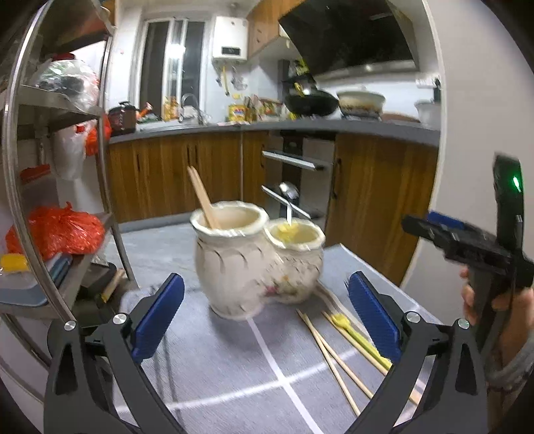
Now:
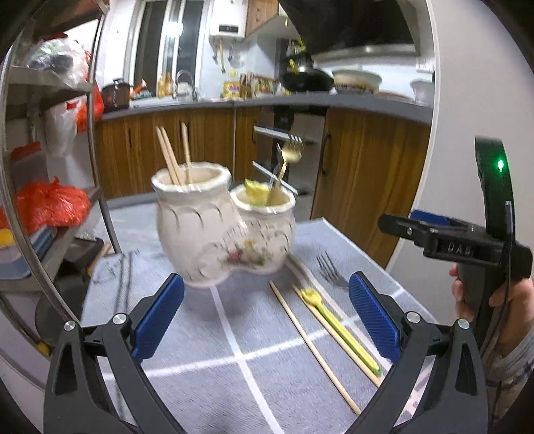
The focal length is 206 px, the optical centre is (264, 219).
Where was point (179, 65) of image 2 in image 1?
[183, 88]
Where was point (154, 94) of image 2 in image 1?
[159, 118]
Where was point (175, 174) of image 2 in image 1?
[210, 214]
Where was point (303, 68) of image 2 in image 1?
[307, 91]
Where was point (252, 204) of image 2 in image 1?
[287, 242]
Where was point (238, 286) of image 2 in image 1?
[273, 316]
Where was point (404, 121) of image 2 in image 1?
[412, 144]
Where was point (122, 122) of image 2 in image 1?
[130, 145]
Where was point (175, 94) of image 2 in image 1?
[181, 118]
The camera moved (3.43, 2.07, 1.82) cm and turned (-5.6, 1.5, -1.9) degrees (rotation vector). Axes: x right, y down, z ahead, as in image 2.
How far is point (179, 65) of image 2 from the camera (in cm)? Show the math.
Same point in image 1: (183, 88)
Lens distortion: too large to triangulate
Depth ≈ 157.4 cm
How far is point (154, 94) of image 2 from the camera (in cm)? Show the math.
Same point in image 1: (159, 118)
Lens distortion: too large to triangulate
Depth ≈ 160.4 cm
